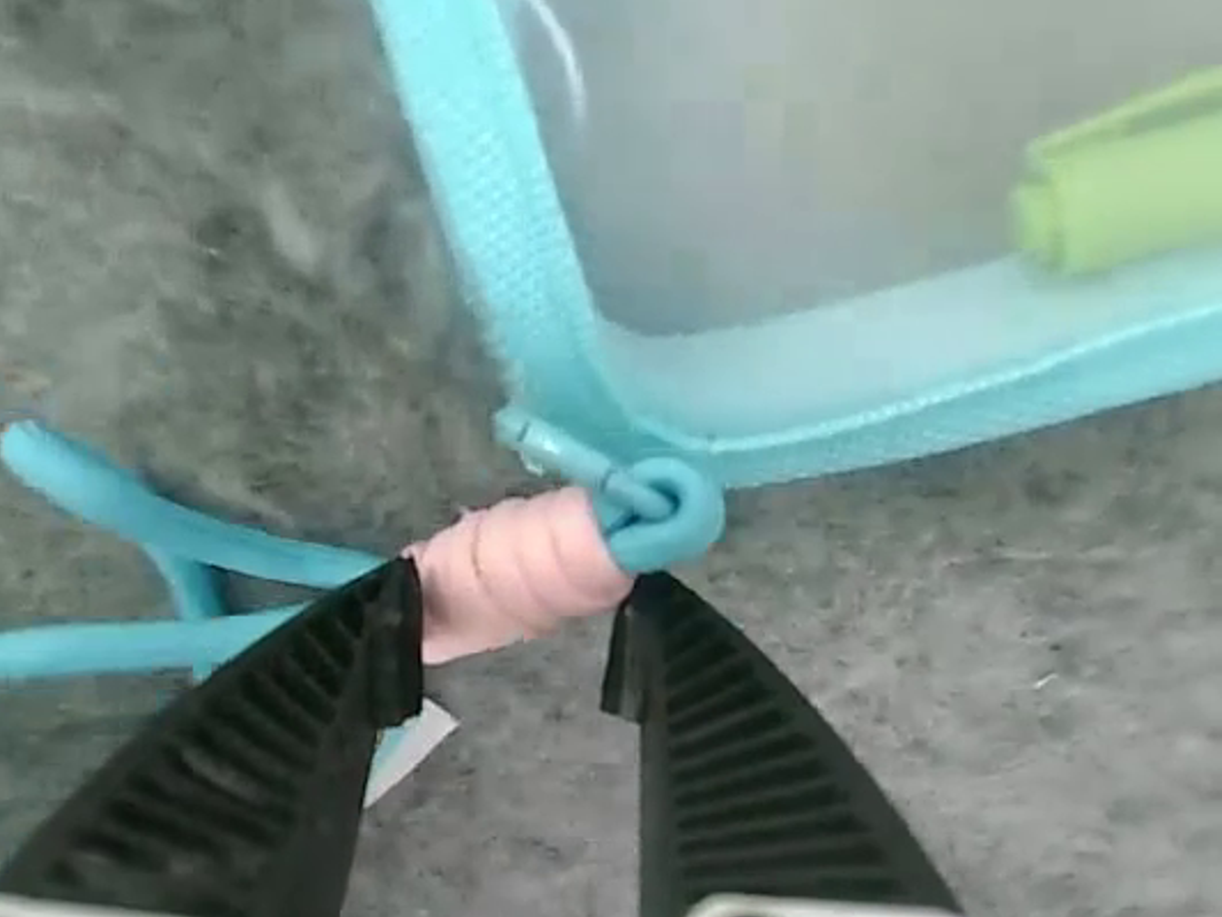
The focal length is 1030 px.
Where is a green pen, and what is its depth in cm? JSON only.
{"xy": [1128, 171], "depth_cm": 11.8}
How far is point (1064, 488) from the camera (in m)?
0.133
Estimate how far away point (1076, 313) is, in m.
0.123
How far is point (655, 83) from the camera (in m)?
0.118
